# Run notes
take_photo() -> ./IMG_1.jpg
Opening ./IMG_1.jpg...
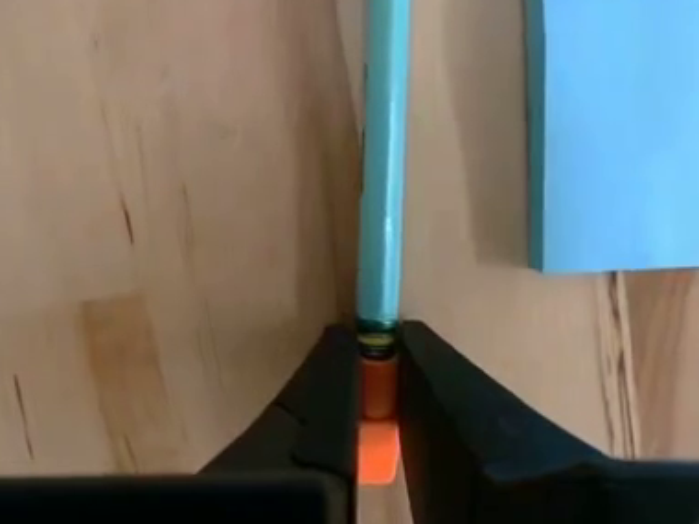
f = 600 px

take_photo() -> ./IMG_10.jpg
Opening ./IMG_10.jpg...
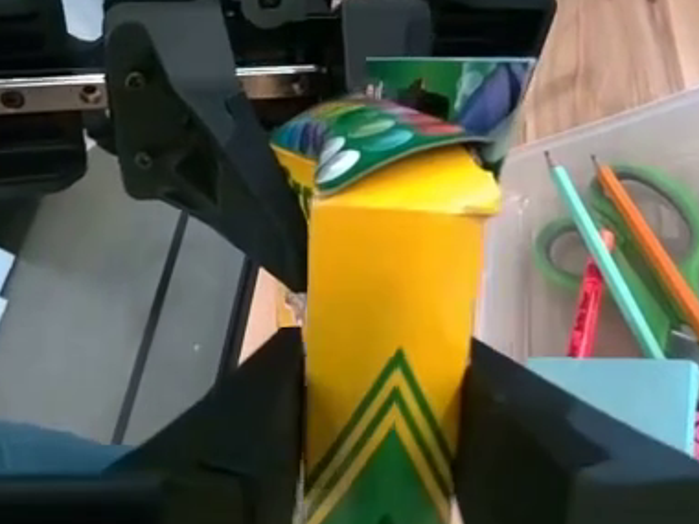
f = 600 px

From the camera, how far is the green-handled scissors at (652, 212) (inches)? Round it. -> 12 inches
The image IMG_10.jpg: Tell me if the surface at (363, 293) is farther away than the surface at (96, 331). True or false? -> false
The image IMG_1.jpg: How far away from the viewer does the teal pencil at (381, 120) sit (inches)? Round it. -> 4 inches
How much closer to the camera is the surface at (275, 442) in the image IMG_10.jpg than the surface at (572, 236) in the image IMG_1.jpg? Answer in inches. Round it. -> 1 inch
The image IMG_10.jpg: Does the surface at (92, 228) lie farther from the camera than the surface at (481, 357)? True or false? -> true
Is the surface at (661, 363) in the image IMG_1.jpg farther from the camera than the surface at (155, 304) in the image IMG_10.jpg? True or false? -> false
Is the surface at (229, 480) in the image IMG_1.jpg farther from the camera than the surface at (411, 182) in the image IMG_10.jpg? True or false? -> false
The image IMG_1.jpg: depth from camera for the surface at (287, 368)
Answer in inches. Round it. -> 4 inches
